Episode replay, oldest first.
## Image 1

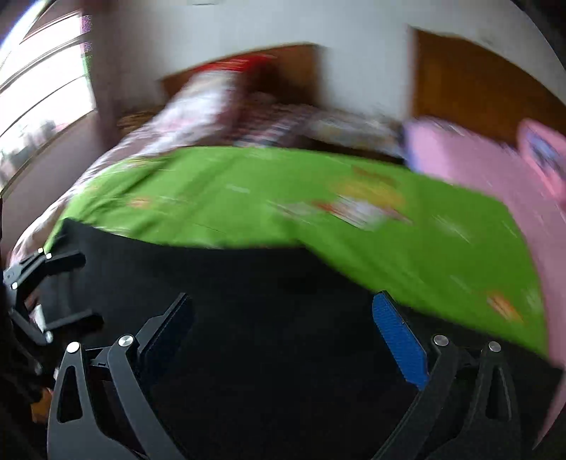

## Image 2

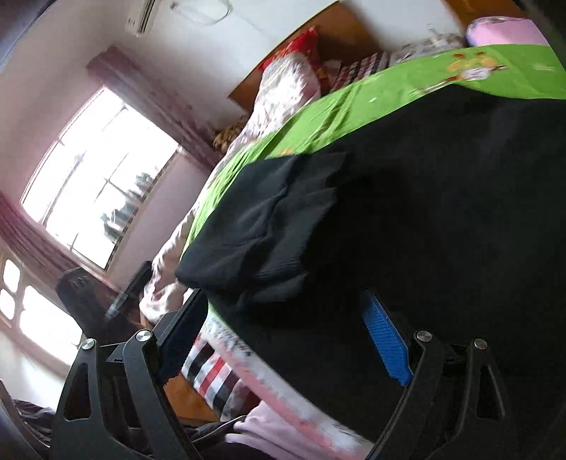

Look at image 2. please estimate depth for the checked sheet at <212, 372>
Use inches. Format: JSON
{"answer_in": 19.6}

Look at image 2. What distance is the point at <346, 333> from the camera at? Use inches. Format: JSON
{"answer_in": 5.3}

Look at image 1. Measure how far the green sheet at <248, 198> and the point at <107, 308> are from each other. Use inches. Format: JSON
{"answer_in": 10.4}

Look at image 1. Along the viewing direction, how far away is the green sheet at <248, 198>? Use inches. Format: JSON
{"answer_in": 13.0}

